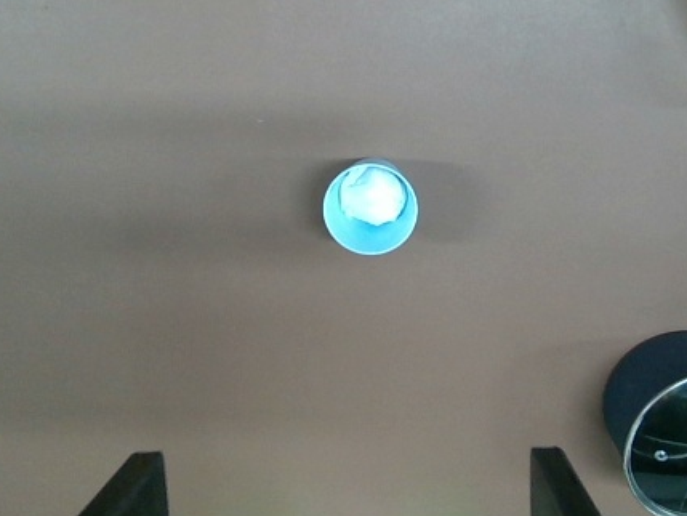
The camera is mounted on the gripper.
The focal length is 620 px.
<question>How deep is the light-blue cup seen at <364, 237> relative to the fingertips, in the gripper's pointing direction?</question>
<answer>39.9 centimetres</answer>
